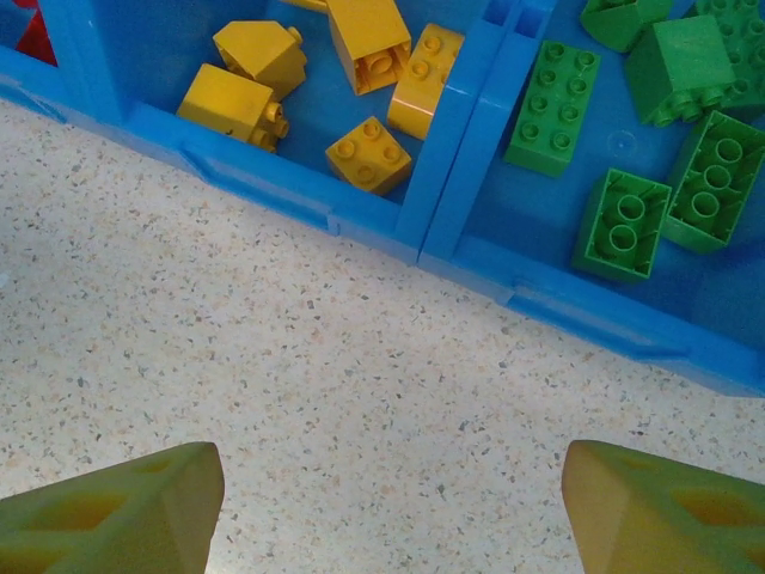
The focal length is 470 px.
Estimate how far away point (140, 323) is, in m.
0.242
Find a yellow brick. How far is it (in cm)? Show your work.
Position in the image: (367, 158)
Edge pixels: (347, 135), (392, 187)
Apparent span = sqrt((392 - 347)^2 + (187 - 135)^2) = 69 px
Physical span ≈ 3.5 cm
Depth = focal length * physical span / apparent span = 470 * 3.5 / 69 = 23.8 cm
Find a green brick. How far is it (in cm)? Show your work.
Position in the image: (554, 108)
Edge pixels: (533, 170), (573, 48)
Apparent span = sqrt((573 - 533)^2 + (170 - 48)^2) = 128 px
Physical span ≈ 6.7 cm
Depth = focal length * physical span / apparent span = 470 * 6.7 / 128 = 24.6 cm
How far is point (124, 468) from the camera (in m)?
0.078
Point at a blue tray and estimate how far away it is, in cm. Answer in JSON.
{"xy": [506, 221], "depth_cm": 24.7}
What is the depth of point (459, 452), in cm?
22.9
